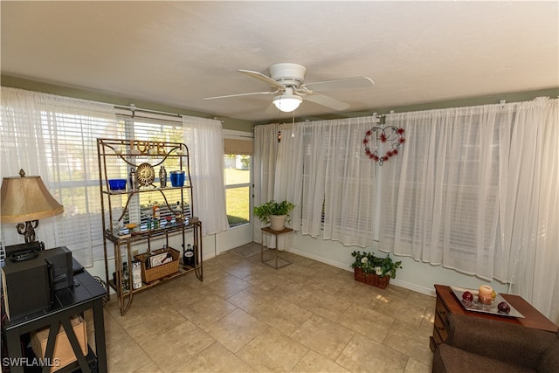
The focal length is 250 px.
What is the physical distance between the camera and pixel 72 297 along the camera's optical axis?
67.9 inches

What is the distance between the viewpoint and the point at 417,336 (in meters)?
2.37

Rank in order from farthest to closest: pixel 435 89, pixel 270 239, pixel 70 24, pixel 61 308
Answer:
pixel 270 239, pixel 435 89, pixel 61 308, pixel 70 24

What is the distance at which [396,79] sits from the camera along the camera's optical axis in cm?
211

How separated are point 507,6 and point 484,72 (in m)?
0.99

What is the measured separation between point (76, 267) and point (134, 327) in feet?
2.65

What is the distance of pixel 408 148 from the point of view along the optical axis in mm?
3037

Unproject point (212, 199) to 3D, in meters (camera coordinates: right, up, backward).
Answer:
(-1.03, -0.20, -3.85)

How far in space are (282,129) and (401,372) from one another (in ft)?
11.2

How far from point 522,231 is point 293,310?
2430mm

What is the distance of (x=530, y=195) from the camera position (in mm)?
2412

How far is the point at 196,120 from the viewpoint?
3.54m

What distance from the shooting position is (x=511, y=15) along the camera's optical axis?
1.16m

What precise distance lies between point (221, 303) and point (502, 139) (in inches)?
135

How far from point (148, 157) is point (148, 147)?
27 centimetres

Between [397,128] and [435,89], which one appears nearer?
[435,89]

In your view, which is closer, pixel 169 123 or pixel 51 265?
pixel 51 265

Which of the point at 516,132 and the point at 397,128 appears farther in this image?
the point at 397,128

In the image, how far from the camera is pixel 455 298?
204cm

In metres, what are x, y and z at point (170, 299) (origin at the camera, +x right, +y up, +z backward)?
(-1.27, -1.31, -2.92)

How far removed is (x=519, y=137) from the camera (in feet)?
8.02

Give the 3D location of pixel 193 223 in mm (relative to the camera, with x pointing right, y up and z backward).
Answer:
(-1100, -469, -3203)

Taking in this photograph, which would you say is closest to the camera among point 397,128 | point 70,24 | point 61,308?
point 70,24
